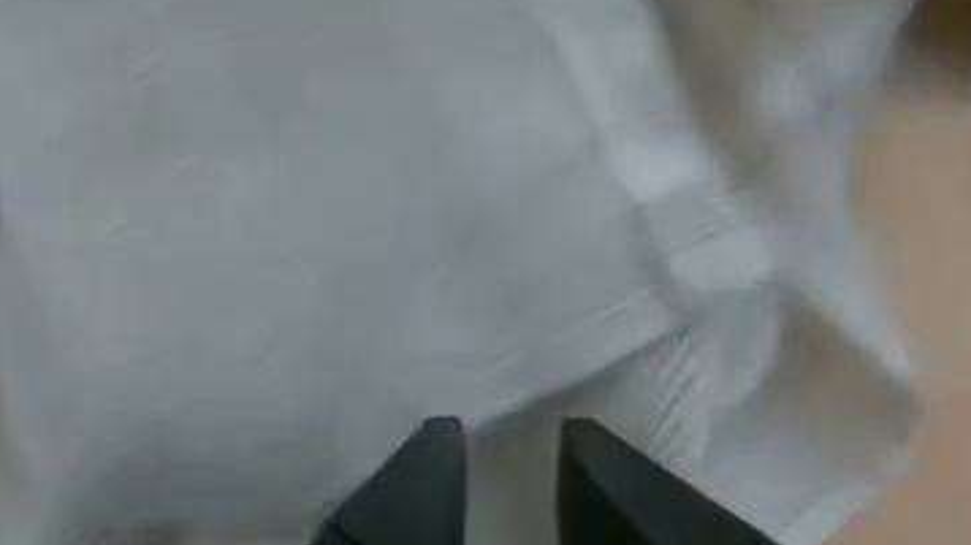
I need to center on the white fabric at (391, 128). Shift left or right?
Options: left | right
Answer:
left
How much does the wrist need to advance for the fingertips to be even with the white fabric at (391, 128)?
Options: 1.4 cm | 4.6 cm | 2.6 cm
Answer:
2.6 cm
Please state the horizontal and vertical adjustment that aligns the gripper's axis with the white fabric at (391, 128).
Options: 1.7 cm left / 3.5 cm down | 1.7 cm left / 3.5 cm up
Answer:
1.7 cm left / 3.5 cm up
